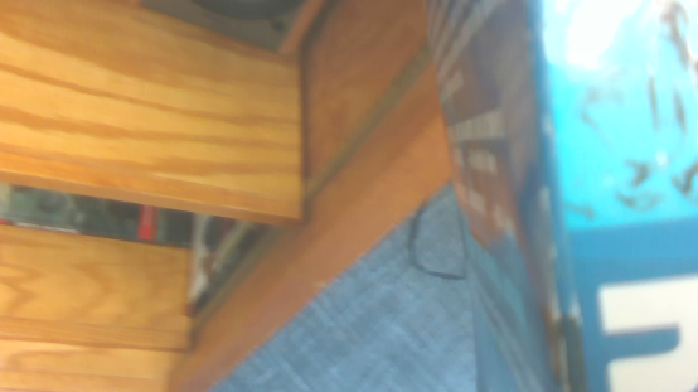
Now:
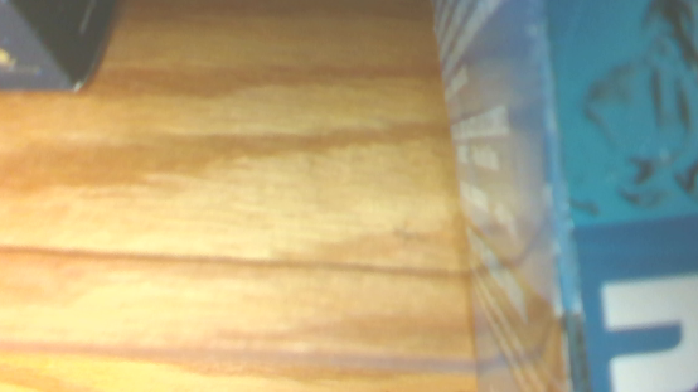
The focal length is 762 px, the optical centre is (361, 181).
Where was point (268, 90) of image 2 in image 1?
out of view
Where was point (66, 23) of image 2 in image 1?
out of view
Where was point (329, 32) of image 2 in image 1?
out of view
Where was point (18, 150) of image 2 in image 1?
out of view
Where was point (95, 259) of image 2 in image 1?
out of view
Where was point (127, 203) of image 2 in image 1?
out of view
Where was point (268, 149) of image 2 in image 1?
out of view
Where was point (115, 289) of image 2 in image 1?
out of view
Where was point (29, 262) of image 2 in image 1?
out of view
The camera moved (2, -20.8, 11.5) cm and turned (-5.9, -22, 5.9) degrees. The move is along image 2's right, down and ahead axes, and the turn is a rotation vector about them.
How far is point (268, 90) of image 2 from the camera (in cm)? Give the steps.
Match in image 1: out of view, so can't triangulate
Estimated depth ≈ 18.4 cm
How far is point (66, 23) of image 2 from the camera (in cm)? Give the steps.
Match in image 1: out of view, so can't triangulate
Estimated depth ≈ 17.1 cm
